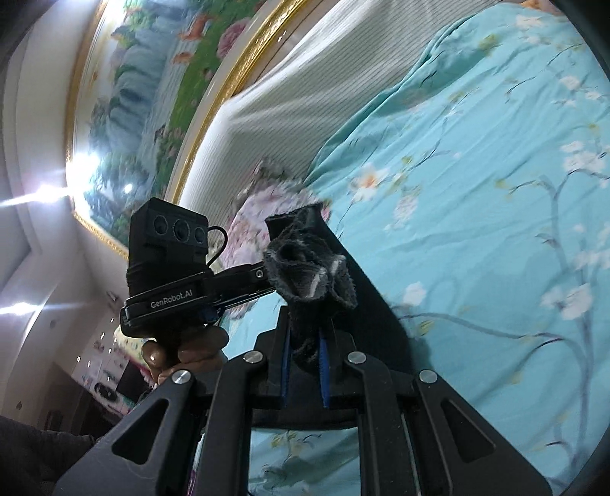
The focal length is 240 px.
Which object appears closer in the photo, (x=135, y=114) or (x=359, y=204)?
(x=359, y=204)

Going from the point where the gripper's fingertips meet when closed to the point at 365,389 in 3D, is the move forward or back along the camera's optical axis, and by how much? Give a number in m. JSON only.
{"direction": "back", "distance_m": 0.068}

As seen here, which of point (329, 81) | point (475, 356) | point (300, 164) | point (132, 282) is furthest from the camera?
point (300, 164)

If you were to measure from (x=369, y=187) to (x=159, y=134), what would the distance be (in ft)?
3.031

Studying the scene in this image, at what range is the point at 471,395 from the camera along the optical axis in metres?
0.104

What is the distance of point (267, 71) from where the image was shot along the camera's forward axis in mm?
612

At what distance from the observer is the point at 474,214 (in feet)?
0.606

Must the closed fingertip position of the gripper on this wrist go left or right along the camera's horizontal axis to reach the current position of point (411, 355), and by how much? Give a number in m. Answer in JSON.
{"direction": "right", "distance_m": 0.094}

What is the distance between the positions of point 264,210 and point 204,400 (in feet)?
1.908

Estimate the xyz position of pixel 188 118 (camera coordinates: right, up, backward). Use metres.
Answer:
(-0.453, 0.529, -0.745)

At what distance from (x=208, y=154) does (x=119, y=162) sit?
0.761 metres

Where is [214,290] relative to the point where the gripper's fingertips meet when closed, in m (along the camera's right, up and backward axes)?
(-0.053, 0.014, -0.001)

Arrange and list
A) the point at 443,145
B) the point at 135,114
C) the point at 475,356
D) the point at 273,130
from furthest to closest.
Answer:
the point at 135,114
the point at 273,130
the point at 443,145
the point at 475,356

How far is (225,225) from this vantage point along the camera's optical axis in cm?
73.5

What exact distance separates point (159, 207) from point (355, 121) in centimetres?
49.2

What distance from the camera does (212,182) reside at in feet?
2.211

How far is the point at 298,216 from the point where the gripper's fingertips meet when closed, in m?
0.063

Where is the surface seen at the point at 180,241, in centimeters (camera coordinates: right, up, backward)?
(-10.4, 0.9, -18.1)

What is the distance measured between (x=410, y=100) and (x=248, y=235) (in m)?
0.541

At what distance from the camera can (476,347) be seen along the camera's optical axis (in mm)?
123

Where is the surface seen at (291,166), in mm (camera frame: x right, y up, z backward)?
(-32, 234, -612)

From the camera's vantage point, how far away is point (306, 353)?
0.112m

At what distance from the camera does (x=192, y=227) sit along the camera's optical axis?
19.9cm

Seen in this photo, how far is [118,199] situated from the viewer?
1079 millimetres

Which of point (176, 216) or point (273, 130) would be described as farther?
point (273, 130)

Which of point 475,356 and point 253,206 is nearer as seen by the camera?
point 475,356

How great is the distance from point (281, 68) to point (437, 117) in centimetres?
42.5
